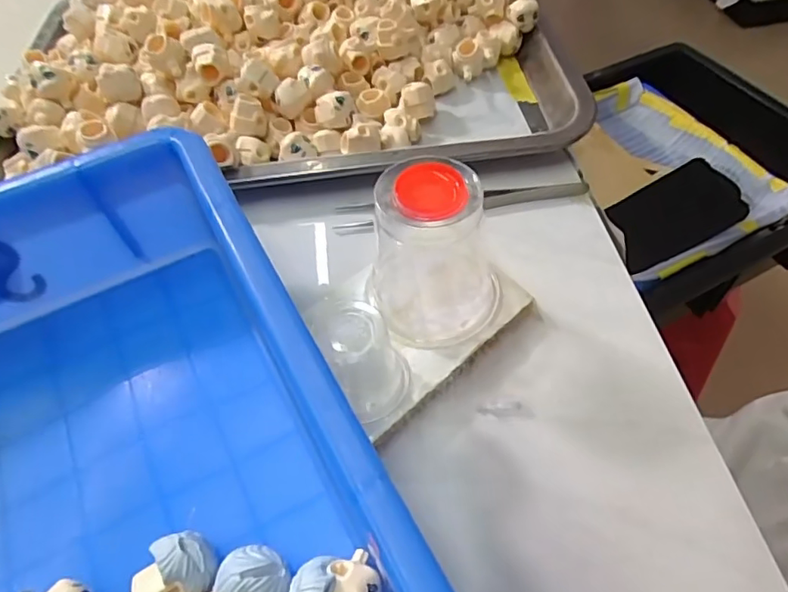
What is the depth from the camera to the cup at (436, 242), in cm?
22.1
